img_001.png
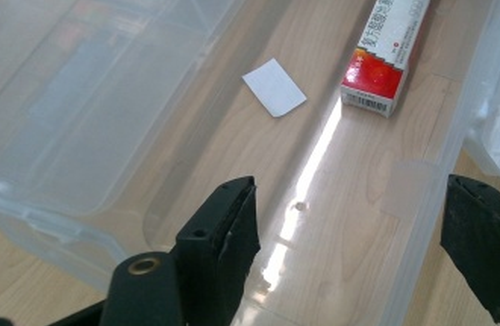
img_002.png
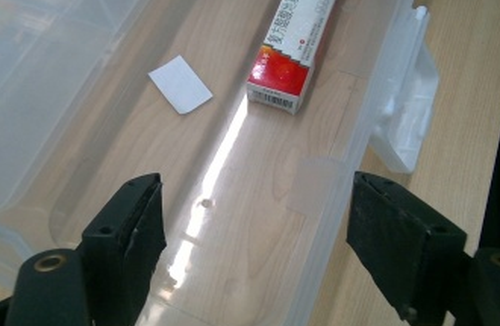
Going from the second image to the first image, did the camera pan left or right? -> Left.
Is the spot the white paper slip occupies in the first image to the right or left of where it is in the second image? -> Right.
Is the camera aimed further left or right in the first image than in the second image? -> Left.
